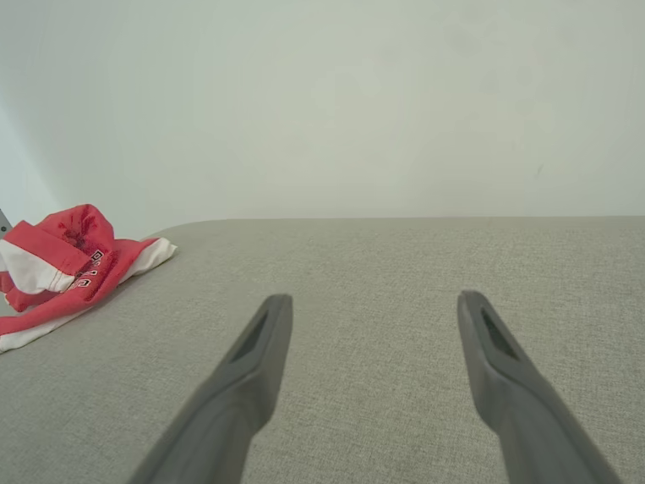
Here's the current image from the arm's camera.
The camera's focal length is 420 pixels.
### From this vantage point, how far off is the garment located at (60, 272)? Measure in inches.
17.9 inches.

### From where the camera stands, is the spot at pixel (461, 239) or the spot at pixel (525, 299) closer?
The spot at pixel (525, 299).

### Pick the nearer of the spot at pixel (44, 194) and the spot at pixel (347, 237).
The spot at pixel (347, 237).

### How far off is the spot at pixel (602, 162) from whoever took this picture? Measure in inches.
18.6 inches.

